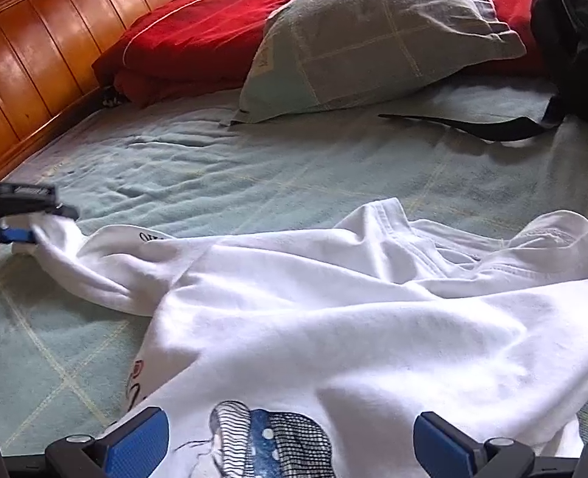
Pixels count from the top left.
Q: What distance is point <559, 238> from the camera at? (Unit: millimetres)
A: Somewhere near 266 millimeters.
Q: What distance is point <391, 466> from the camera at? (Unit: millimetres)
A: Somewhere near 154 millimeters.
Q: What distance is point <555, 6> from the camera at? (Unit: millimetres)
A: Somewhere near 393 millimeters.
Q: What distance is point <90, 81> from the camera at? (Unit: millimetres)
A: Somewhere near 1268 millimeters.
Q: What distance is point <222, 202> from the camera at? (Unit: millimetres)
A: Somewhere near 512 millimeters.
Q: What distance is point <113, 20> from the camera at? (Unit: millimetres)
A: Somewhere near 1300 millimeters.
